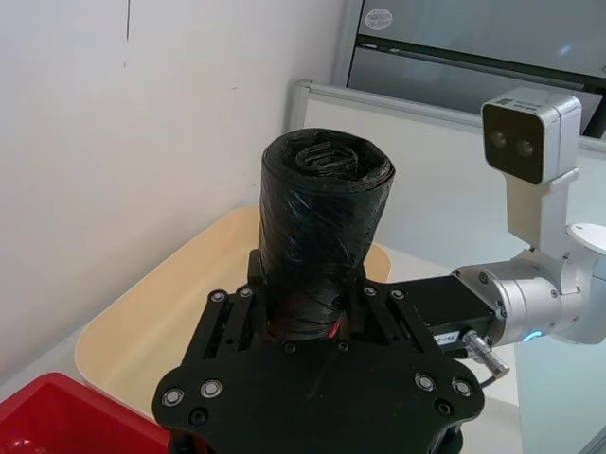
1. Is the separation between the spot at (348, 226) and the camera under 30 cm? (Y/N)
Y
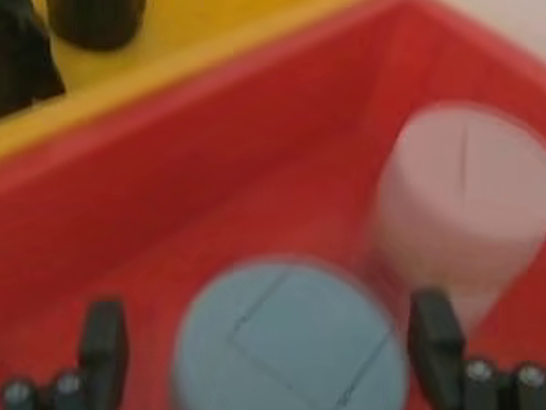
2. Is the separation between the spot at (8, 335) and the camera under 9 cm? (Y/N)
N
